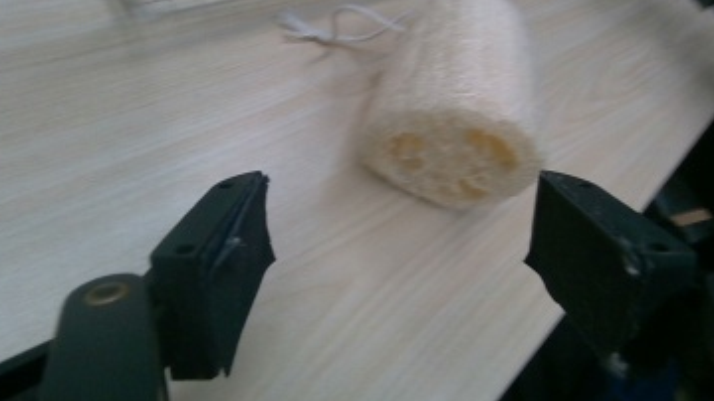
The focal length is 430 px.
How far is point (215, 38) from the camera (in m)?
0.180
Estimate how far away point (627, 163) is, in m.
0.271
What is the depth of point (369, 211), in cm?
17.7
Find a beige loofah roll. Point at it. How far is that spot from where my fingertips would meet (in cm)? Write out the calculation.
Where the fingertips would meet: at (395, 201), depth ≈ 11.4 cm
Beige loofah roll: at (447, 143), depth ≈ 14.9 cm
Forward = object depth - fingertip depth = 14.9 - 11.4 = 3.5 cm
Right of the fingertips ≈ 2.1 cm
Down from the fingertips ≈ -1.7 cm
Distance = √(forward² + right² + down²) = √(3.5² + 2.1² + (-1.7)²) = 4.4 cm
